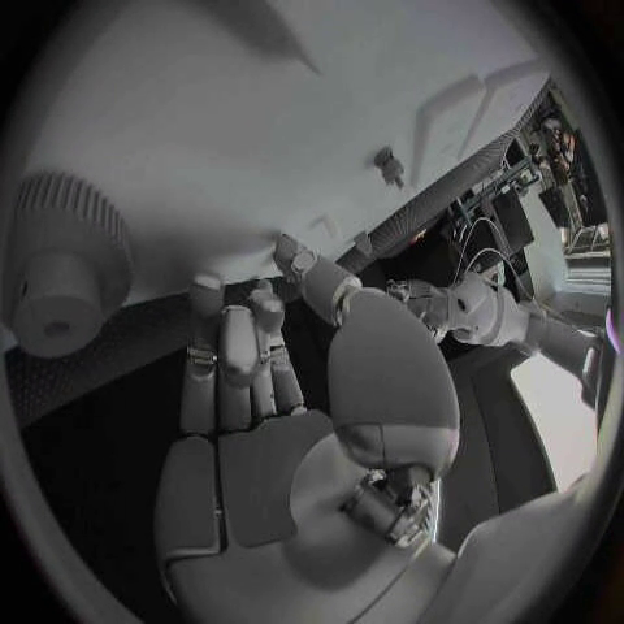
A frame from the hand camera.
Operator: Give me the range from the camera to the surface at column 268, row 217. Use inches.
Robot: Approx. 3.6 in.
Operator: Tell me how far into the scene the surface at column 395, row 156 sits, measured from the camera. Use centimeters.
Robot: Approx. 9.5 cm.
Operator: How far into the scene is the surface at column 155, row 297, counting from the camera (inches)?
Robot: Approx. 3.1 in.
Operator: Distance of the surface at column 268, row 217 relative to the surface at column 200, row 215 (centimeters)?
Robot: Approx. 3.9 cm.
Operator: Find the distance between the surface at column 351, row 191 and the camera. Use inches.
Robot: Approx. 4.5 in.
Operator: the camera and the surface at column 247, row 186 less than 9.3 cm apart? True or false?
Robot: True.
